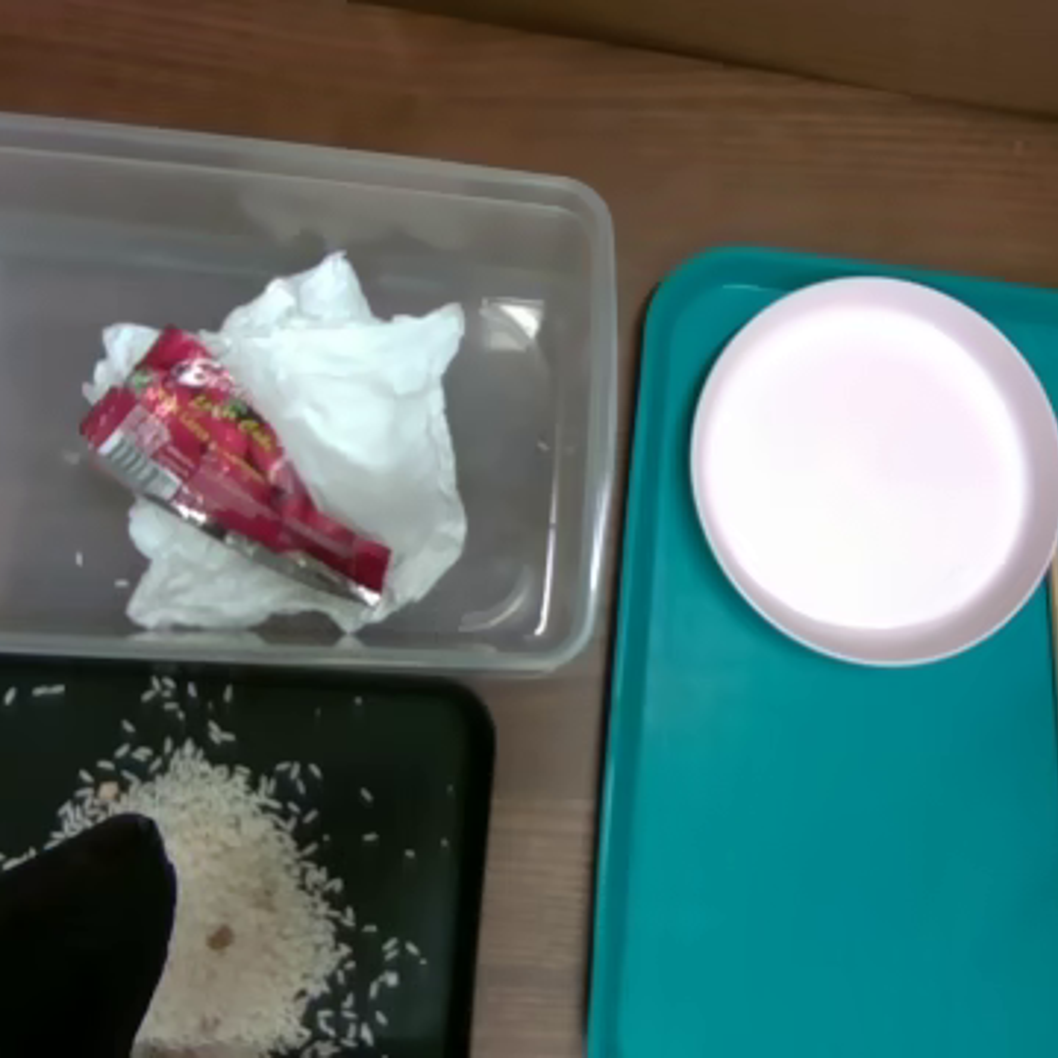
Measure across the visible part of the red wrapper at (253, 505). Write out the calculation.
Real size ≈ 11.7 cm
Edges: (128, 380), (340, 592)
Size in pixels = √((340 − 128)² + (592 − 380)²) = 300 px
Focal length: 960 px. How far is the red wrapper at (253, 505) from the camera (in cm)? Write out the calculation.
Distance from the camera = focal length × real size / size in pixels = 960 × 11.7 / 300 = 37.4 cm
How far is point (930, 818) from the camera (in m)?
0.46
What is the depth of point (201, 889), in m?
0.40
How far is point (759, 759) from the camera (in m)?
0.45
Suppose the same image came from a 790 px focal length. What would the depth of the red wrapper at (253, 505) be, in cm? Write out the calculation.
Distance from the camera = focal length × real size / size in pixels = 790 × 11.7 / 300 = 30.8 cm
